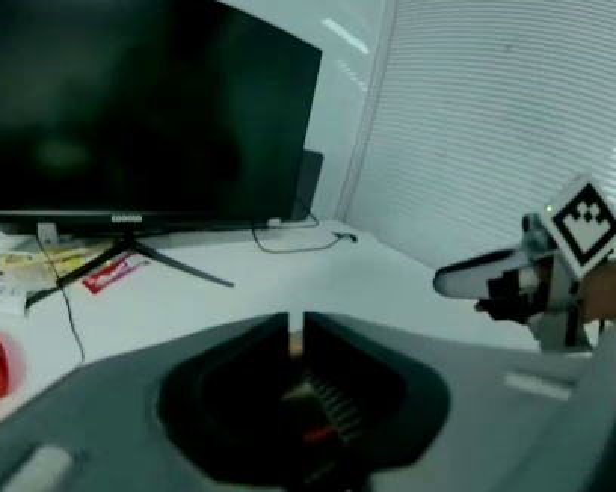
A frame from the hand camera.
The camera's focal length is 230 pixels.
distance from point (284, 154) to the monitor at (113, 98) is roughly 28 cm
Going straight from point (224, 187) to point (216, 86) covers 16 cm.
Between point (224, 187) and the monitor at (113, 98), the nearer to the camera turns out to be the monitor at (113, 98).
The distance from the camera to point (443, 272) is 23 cm.
